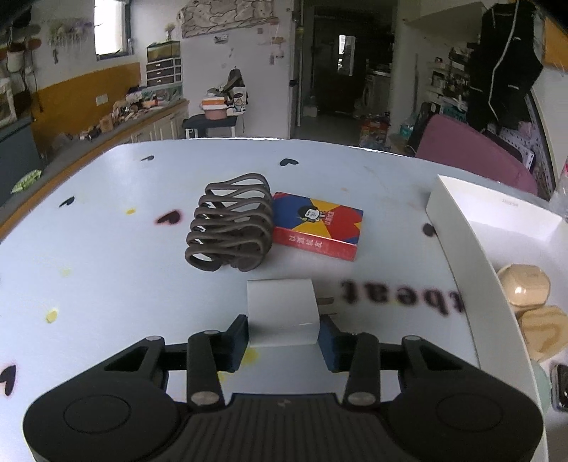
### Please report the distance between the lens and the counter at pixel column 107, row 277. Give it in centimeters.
19.3 centimeters

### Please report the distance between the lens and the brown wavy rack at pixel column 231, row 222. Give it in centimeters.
18.1 centimeters

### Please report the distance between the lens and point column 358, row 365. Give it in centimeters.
7.8 centimeters

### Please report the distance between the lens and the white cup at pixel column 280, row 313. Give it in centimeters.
13.9 centimeters

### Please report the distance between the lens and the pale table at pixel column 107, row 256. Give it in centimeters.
21.2 centimeters

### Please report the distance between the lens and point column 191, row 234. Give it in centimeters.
17.5 centimeters

